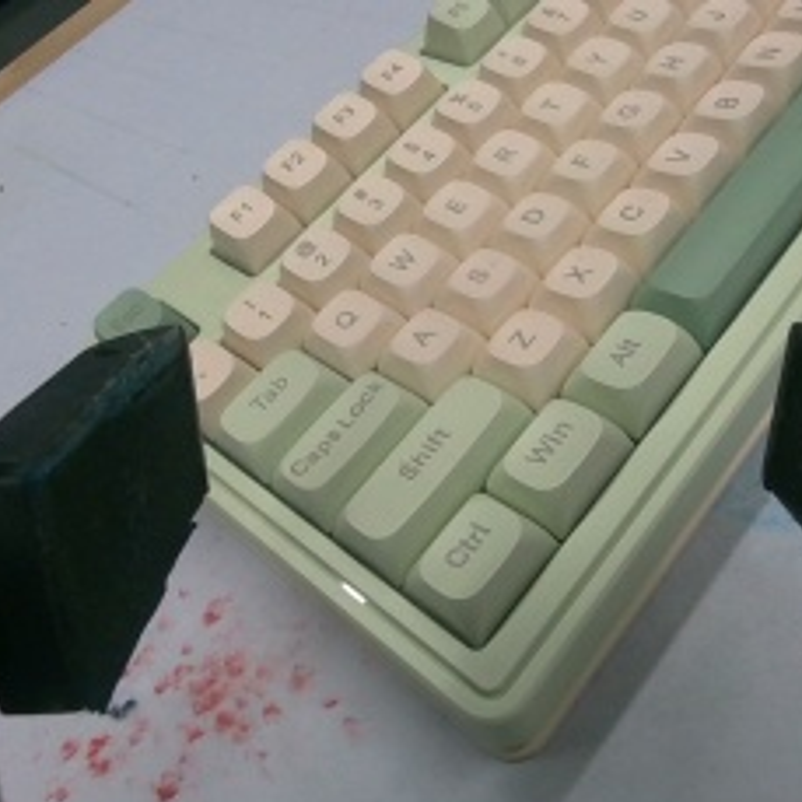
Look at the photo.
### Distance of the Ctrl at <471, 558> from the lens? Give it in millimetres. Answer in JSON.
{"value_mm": 127}

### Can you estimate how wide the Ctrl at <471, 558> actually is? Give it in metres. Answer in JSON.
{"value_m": 0.022}

